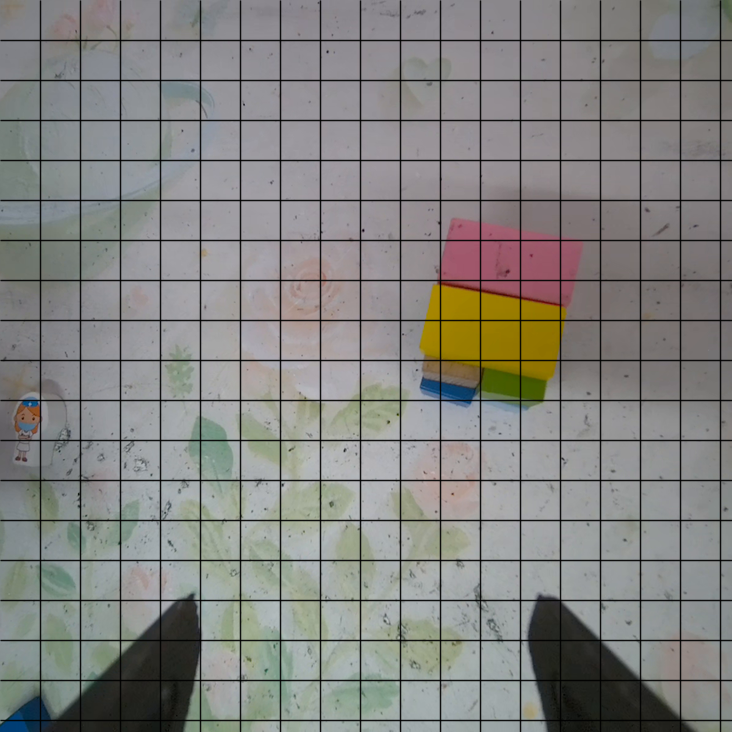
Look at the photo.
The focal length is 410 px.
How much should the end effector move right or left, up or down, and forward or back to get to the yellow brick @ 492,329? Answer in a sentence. Seen from the gripper's frame, the fingertips reach the yellow brick @ 492,329 by moving 6.0 centimetres right, 2.6 centimetres up and 11.4 centimetres forward.
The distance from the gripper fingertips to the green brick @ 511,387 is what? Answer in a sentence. Right now, the green brick @ 511,387 is 13.4 centimetres from the gripper tips.
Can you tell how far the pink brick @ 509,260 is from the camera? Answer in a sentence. Relative to the camera, the pink brick @ 509,260 sits at a depth of 18.6 centimetres.
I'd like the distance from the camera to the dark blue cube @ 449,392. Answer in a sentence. The range from the camera to the dark blue cube @ 449,392 is 23.0 centimetres.
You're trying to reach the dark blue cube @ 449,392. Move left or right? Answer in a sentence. In this image, the dark blue cube @ 449,392 sits on the gripper's right.
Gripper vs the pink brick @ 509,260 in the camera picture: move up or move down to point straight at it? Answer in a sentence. In my own camera frame, to point at the pink brick @ 509,260 I have to go up.
